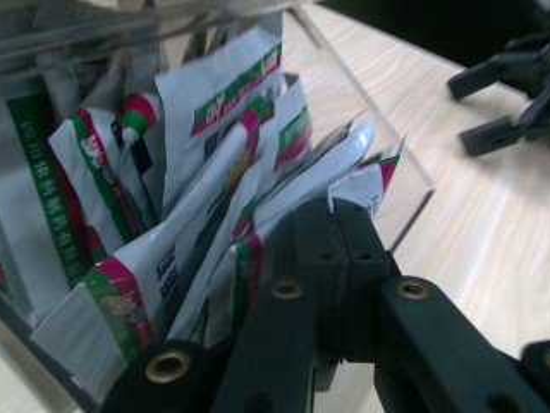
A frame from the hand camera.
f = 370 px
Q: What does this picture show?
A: A black gripper reaches toward a clear container filled with white packets that have green and pink markings, on a light wood-grain surface.
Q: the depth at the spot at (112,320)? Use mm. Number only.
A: 68
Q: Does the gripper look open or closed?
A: The gripper looks closed, with its dark fingers together.
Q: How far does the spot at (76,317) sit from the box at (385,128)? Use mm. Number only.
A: 293
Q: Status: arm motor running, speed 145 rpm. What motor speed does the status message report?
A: The reported motor speed is 145 rpm.
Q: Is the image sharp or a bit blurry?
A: It is a bit soft and blurry.
